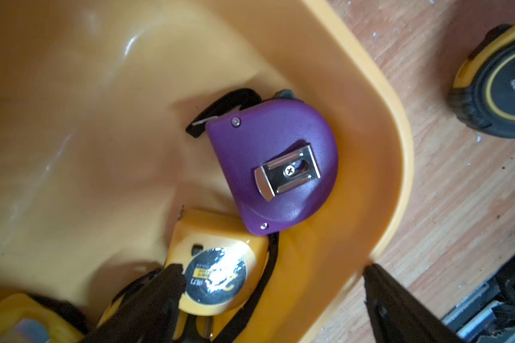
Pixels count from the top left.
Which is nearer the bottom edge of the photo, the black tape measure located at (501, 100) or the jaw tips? The jaw tips are closer to the bottom edge than the black tape measure located at (501, 100).
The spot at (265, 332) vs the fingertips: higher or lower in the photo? The spot at (265, 332) is lower in the photo.
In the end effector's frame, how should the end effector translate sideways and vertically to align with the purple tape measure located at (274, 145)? Shift 0.3 cm right and 4.8 cm up.
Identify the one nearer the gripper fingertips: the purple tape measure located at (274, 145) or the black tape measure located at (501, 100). Go with the purple tape measure.
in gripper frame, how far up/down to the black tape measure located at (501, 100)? You'd move 6.2 cm up.
